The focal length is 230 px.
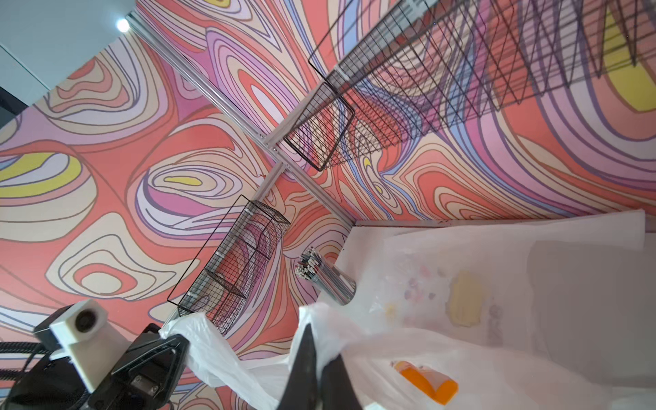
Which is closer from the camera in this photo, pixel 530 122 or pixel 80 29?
pixel 530 122

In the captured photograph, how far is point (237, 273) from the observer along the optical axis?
2.485ft

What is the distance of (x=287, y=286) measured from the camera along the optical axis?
2.794 ft

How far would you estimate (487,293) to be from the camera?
44.4 centimetres

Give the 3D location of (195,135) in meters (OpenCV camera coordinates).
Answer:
(-0.390, -0.208, 0.736)

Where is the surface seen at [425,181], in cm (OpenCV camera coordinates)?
(27.6, -5.4, 58.5)

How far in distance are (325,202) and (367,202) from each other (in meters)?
0.184

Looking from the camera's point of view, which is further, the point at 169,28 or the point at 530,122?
the point at 169,28

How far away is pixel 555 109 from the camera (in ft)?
1.082

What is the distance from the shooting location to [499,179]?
0.465 metres

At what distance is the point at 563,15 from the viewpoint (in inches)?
10.26

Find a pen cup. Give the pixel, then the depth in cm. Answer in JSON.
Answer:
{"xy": [327, 280], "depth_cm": 67.3}

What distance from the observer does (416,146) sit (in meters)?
0.517

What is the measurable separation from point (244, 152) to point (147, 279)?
46.1 cm

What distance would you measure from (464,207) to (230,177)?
2.294 feet

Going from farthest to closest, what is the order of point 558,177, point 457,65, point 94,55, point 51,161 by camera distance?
point 94,55 → point 51,161 → point 558,177 → point 457,65

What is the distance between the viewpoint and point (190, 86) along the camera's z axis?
2.422 feet

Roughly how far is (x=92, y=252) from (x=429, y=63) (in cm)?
87.0
